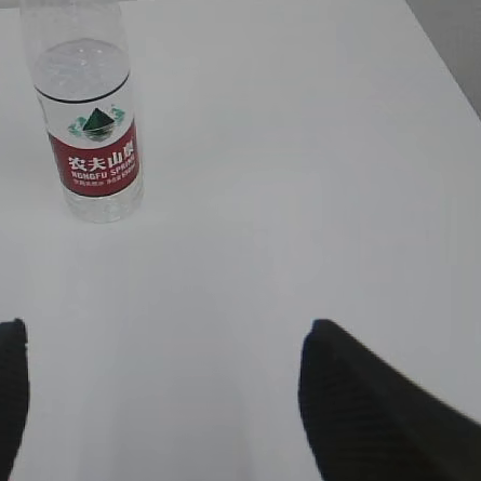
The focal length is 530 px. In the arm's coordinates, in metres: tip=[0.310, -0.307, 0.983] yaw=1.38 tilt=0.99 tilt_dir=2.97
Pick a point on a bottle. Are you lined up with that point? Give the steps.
Bottle: pixel (75, 42)
Going straight down, the gripper lands at: (165, 473)
Gap right in the picture ~ -0.047 m
Gap up in the picture ~ 0.210 m
Picture right, in the arm's axes = (cos(yaw), sin(yaw)) = (cos(1.38), sin(1.38)) = (0.190, 0.982)
Picture up, in the arm's axes = (-sin(yaw), cos(yaw)) = (-0.982, 0.190)
Move = gap right * picture right + gap up * picture up = -0.047 * (0.190, 0.982) + 0.210 * (-0.982, 0.190) = (-0.215, -0.006) m
Target = tip + move = (0.310, -0.307) + (-0.215, -0.006) = (0.095, -0.313) m
Distance to move = sqrt((-0.215)**2 + (-0.006)**2) = 0.215 m
Lined up (within 0.02 m)? 0.215 >= 0.02, so no
